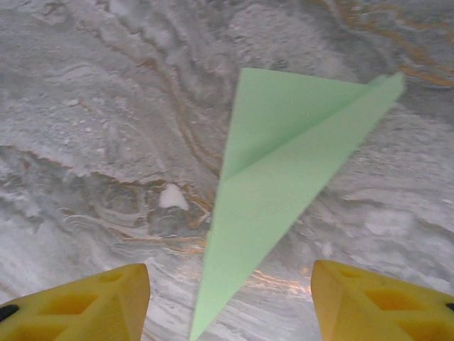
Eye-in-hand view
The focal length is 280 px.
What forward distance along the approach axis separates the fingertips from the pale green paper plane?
89 millimeters.
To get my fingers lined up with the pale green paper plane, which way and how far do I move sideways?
41 millimeters right.
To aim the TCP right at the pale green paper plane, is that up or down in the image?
Up.
